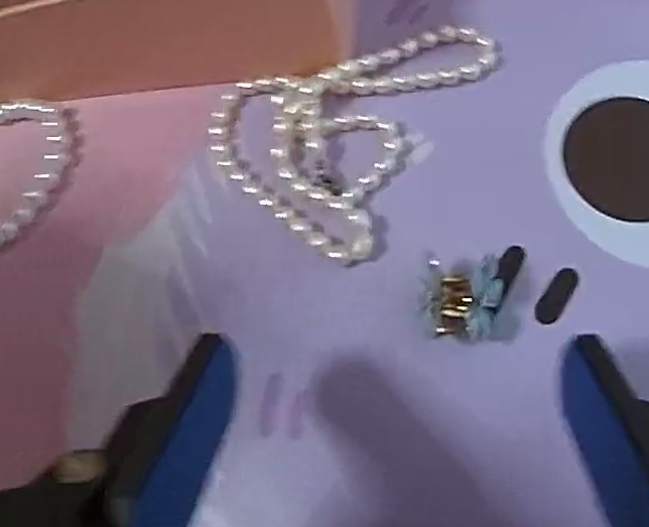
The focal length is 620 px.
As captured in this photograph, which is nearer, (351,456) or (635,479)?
(635,479)

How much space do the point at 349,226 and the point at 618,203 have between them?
71 millimetres

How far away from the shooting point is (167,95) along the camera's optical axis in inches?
7.71

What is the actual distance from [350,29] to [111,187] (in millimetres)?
90

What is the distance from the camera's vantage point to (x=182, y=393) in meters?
0.100

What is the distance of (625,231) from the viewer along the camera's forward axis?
14.4 cm

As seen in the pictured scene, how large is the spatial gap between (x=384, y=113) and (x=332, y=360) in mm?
73

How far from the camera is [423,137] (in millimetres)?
168

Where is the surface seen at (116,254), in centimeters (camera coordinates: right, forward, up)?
(-6.2, 17.7, 0.1)

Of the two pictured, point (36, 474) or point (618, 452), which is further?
point (36, 474)

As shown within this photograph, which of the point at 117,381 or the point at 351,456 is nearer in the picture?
the point at 351,456

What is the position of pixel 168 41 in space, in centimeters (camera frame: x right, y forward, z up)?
(-4.8, 17.4, 6.5)

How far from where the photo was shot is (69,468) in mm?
80

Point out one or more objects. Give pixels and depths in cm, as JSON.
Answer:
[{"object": "blue flower clip", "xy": [465, 297], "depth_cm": 14.0}]

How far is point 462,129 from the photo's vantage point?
0.166 m

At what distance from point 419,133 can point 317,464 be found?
3.65 inches

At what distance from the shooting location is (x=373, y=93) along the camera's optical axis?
176mm

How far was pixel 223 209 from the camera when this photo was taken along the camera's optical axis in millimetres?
174
